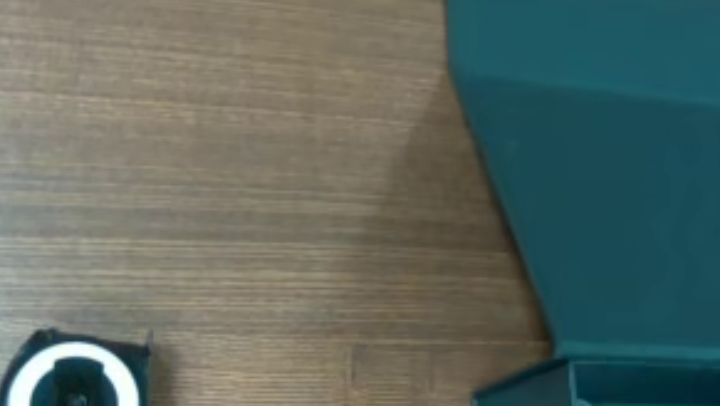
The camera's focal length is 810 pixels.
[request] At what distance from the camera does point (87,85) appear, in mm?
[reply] 365 millimetres
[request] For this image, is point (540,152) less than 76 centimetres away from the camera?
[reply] yes
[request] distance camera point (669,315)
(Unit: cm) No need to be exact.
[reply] 32 centimetres
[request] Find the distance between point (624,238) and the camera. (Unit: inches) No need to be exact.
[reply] 14 inches
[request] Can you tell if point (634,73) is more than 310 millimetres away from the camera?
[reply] yes
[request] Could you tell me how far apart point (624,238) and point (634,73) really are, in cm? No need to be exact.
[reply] 14 centimetres
